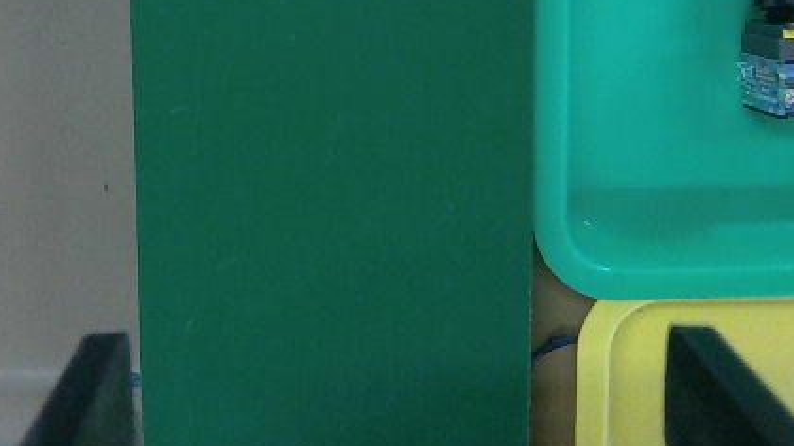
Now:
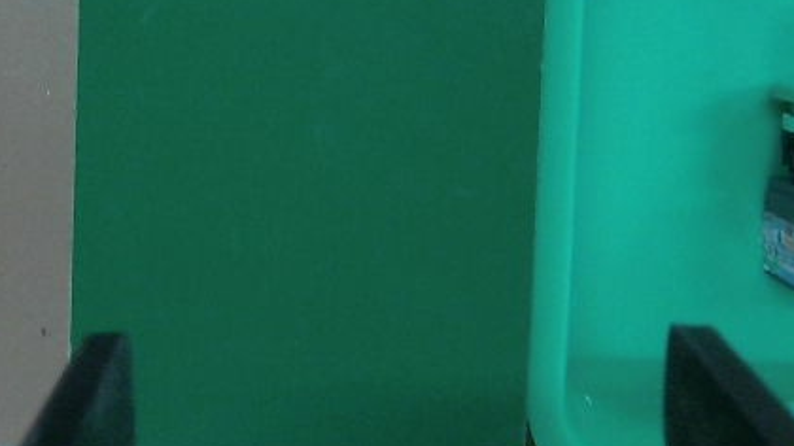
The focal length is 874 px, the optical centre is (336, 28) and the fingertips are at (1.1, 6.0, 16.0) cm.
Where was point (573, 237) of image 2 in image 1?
[569, 84]
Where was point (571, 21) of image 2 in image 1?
out of view
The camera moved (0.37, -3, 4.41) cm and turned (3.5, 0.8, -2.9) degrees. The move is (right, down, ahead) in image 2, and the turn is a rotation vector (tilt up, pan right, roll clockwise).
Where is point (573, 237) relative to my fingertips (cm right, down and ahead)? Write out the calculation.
Same point in image 1: (569, 84)
Lens distortion: small
Without the rotation = (569, 84) rotated by (-3.5, -0.8, 2.9) degrees = (553, 149)
Disparity in y = 149 − 237 = -88 px
Pixels from centre = 149 − 28 = 121 px
Depth = (focal length × move down − pixels from centre × move ahead) ÷ disparity = (874 × (-3) − 121 × 4.41) ÷ (-88) = (-2622 − 533.61) ÷ (-88) = -3155.61 ÷ (-88) = 35.9 cm
Right of the camera = (x − centre x) × depth ÷ focal length = (573 − 336) × 35.9 ÷ 874 = 9.7 cm
Down from the camera = (y − centre y) × depth ÷ focal length = (237 − 28) × 35.9 ÷ 874 = 8.6 cm
From the fingertips = (right, down, depth) − fingertips = (9.7, 8.6, 35.9) − (1.1, 6.0, 16.0) = (8.6, 2.6, 19.9) cm
Is that point where the fingertips would close? no
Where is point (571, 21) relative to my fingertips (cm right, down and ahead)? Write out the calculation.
Same point in image 1: out of view, so can't triangulate
Depth by eye ≈ 32.3 cm
Right of the camera = (x − centre x) × depth ÷ focal length = (571 − 336) × 32.3 ÷ 874 = 8.7 cm
Down from the camera = (y − centre y) × depth ÷ focal length = (21 − 28) × 32.3 ÷ 874 = -0.3 cm
From the fingertips = (right, down, depth) − fingertips = (8.7, -0.3, 32.3) − (1.1, 6.0, 16.0) = (7.6, -6.3, 16.3) cm
Is that point where the fingertips would close? no
